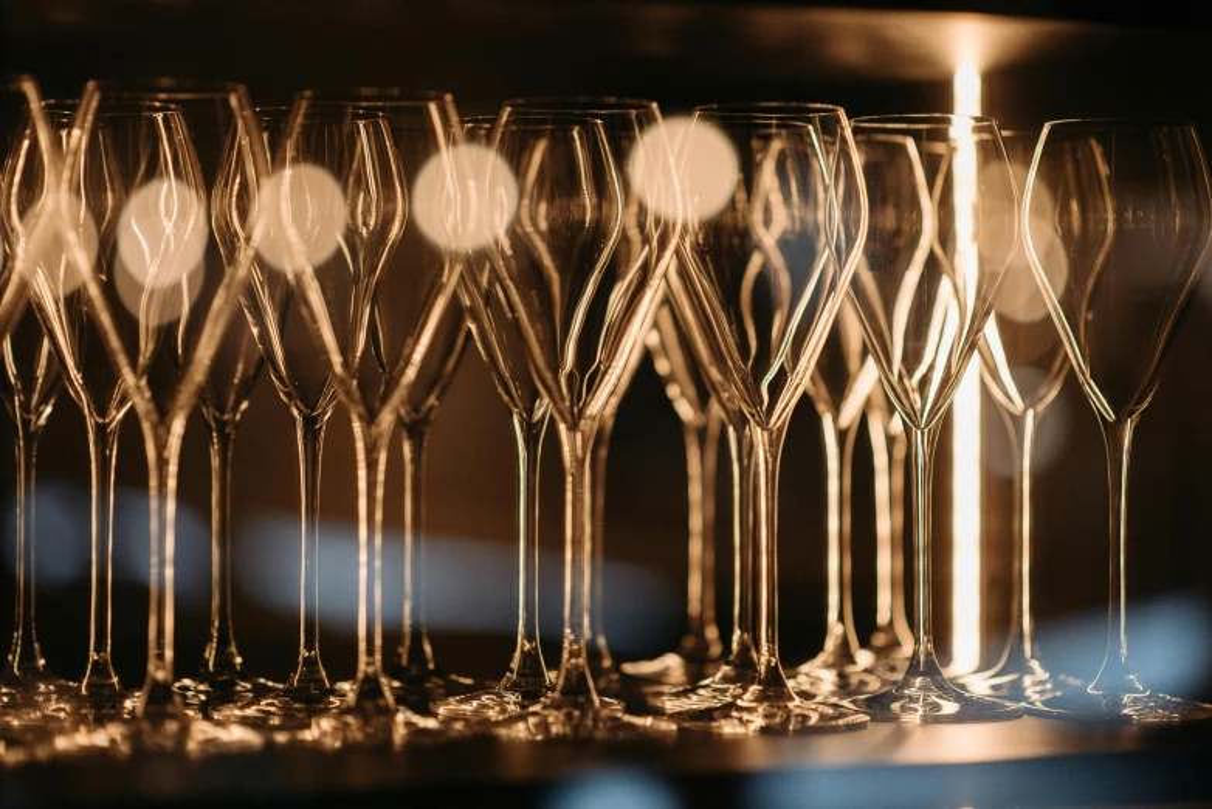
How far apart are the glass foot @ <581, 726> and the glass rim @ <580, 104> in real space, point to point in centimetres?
about 23.1 centimeters

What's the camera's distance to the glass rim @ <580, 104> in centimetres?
about 97.5 centimeters

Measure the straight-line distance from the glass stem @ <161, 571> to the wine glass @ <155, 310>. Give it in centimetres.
about 9.7 centimeters

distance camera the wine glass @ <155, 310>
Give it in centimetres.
about 94.0 centimeters

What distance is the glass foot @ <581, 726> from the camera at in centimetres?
about 93.7 centimeters

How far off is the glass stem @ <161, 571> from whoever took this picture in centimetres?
about 91.1 centimeters

